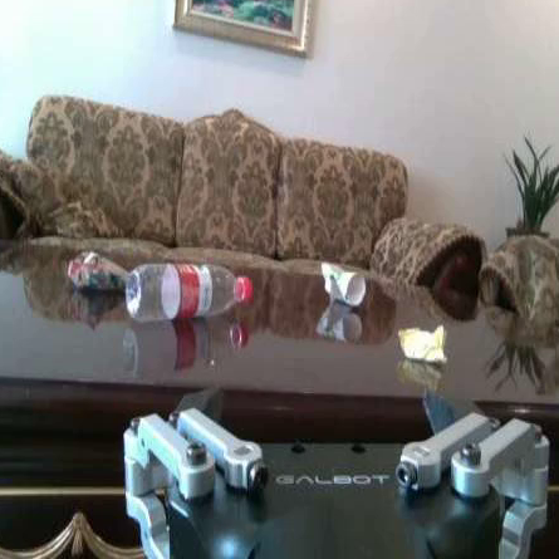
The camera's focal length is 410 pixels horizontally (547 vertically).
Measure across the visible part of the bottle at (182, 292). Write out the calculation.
True span ≈ 20.5 cm
Edge pixels: (126, 292), (251, 292)
Span in the image = 251 - 126 = 125 px
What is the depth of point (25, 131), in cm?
233.2
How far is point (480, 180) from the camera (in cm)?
285.9
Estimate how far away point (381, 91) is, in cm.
269.1
